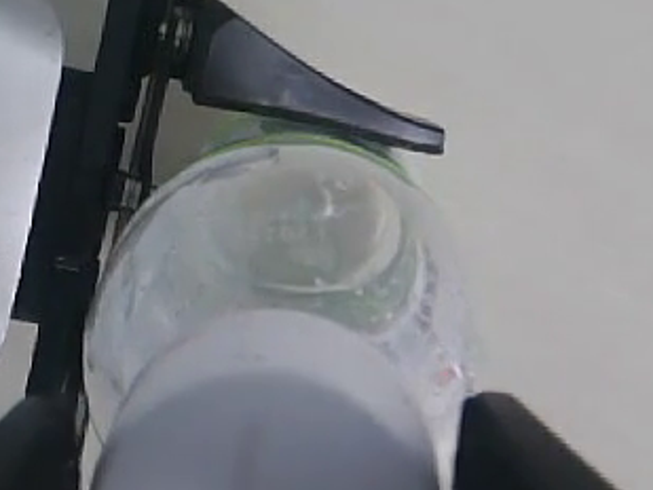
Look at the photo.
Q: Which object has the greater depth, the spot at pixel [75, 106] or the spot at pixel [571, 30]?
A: the spot at pixel [571, 30]
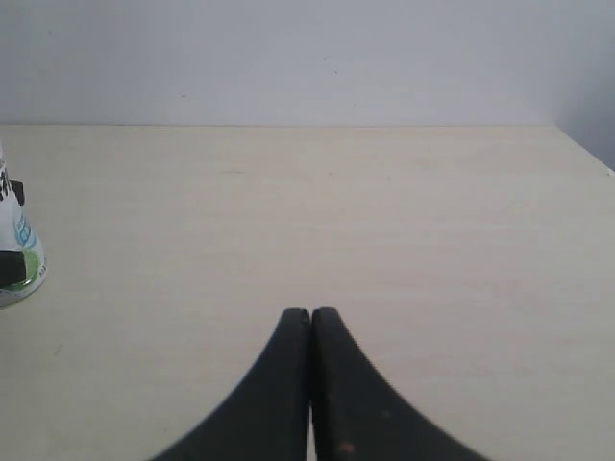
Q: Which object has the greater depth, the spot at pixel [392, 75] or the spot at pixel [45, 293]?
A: the spot at pixel [392, 75]
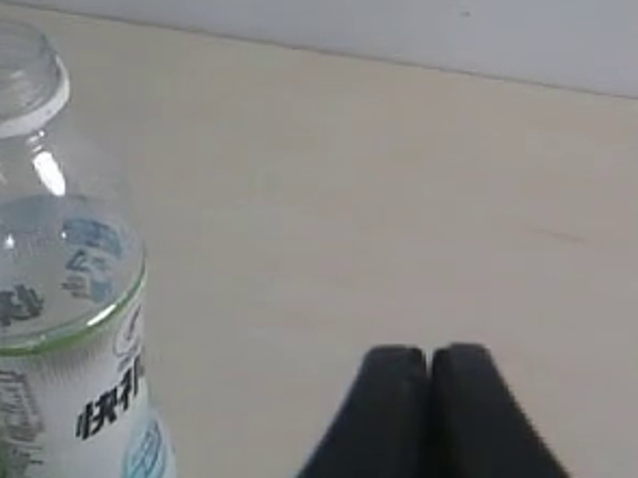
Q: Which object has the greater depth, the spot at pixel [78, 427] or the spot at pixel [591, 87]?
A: the spot at pixel [591, 87]
